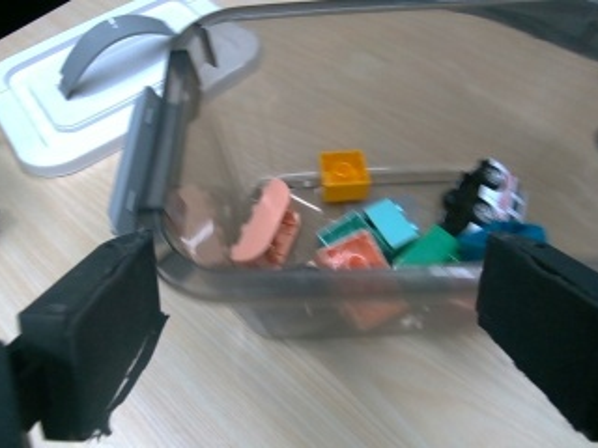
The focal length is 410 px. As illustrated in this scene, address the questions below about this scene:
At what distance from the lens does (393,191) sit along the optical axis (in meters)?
0.307

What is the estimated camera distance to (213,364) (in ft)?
0.812

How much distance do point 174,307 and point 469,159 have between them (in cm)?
24.3

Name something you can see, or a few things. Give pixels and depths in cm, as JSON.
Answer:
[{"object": "orange brick", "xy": [344, 174], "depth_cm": 29.2}]

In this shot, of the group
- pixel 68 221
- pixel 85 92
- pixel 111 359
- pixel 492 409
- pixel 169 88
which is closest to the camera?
pixel 111 359

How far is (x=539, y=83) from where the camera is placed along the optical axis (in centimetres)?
25.0

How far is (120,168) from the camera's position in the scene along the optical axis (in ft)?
0.614

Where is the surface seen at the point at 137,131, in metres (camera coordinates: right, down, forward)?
(-0.079, -0.045, 0.196)

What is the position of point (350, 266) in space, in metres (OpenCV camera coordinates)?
(0.029, 0.024, 0.236)

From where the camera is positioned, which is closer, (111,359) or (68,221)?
(111,359)

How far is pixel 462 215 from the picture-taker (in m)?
0.255

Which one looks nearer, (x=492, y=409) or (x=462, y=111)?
(x=492, y=409)

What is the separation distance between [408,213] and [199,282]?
7.75 inches

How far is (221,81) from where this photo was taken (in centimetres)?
23.4

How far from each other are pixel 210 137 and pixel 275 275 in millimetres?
126

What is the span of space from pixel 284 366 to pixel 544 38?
0.786 ft

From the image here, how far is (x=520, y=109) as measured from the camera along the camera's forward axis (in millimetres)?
268

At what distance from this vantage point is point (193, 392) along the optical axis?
0.786ft
